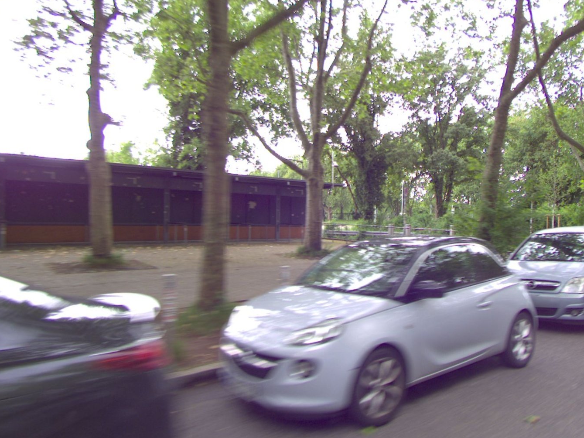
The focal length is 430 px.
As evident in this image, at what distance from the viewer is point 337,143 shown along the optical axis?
36511 mm

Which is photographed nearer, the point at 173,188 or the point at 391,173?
the point at 173,188

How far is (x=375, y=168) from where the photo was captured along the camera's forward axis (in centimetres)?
3849

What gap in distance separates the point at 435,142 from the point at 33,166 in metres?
29.7

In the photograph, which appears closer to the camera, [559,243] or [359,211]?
[559,243]

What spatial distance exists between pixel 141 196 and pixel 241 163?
11281mm

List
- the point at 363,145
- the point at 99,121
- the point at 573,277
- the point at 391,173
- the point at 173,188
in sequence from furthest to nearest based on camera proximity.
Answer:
the point at 391,173 → the point at 363,145 → the point at 173,188 → the point at 99,121 → the point at 573,277

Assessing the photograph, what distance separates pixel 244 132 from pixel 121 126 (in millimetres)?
25272

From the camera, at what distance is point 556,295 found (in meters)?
6.18

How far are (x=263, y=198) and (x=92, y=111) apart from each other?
13.6 meters

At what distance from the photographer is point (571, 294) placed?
6052mm

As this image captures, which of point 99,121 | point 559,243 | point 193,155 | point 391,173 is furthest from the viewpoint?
point 391,173

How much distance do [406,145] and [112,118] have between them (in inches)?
1018

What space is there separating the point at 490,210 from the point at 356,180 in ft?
96.0

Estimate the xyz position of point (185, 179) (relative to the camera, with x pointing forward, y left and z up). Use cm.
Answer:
(2046, 490, 173)

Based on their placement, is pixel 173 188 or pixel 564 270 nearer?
pixel 564 270

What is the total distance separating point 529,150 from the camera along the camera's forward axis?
4796cm

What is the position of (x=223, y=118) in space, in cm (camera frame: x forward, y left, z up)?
(594, 92, 130)

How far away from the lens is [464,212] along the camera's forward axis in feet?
34.1

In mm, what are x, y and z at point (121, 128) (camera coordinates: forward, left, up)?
(11998, 4545, 2315)

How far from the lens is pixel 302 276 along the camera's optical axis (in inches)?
189

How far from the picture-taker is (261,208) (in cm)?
2453

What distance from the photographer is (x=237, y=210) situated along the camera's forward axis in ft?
77.5
